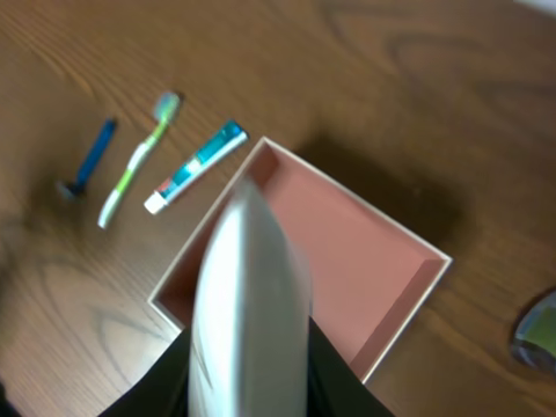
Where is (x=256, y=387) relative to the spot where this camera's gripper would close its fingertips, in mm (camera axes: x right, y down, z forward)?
(4, -6, -35)

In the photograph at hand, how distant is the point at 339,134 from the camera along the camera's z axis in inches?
16.89

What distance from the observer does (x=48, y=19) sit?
0.52 metres

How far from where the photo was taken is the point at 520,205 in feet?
1.28

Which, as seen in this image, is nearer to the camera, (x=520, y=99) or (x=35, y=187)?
(x=520, y=99)

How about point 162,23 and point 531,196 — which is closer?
point 531,196

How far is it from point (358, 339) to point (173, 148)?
1.007 feet

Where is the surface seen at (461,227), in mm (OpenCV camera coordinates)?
(186, 19, 396)

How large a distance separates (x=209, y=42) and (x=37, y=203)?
31.3 centimetres

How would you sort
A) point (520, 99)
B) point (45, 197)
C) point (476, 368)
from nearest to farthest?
point (476, 368) → point (520, 99) → point (45, 197)

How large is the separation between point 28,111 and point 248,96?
32.2cm

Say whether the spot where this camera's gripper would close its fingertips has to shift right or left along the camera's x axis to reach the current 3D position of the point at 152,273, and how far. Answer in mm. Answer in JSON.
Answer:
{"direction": "left", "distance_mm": 145}

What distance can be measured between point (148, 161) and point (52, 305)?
222 mm

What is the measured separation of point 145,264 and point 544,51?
1.625 feet

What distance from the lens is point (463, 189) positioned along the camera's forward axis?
0.40 metres

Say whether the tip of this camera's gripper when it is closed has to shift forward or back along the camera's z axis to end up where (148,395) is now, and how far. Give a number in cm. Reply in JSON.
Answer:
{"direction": "back", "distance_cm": 3.9}

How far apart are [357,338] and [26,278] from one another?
16.64 inches

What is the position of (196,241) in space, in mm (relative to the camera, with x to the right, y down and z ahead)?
(-78, 31, 354)

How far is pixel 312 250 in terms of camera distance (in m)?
0.42

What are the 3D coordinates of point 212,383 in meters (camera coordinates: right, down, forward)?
(-0.011, 0.029, 0.062)

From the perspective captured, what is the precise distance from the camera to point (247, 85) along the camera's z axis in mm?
455

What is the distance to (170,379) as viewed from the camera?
0.06 metres

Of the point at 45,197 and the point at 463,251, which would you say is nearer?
the point at 463,251

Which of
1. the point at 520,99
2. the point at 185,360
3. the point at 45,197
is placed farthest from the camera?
the point at 45,197

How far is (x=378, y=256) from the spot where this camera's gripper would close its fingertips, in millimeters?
328

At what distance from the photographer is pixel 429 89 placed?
0.42 m

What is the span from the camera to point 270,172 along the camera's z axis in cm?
42.3
